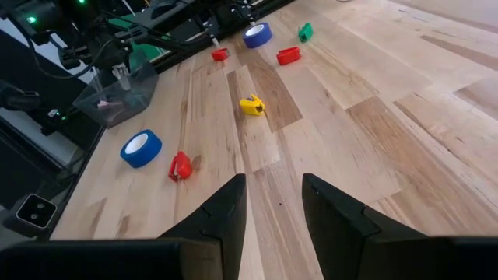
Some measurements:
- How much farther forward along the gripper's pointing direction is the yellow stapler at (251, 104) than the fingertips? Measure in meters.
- about 0.250 m
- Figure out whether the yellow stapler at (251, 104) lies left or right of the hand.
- left
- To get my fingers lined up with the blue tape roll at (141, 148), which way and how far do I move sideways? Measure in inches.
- left 7.2 in
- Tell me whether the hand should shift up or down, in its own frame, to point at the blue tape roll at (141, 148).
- down
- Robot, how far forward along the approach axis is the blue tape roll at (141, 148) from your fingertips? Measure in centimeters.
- about 25.9 cm
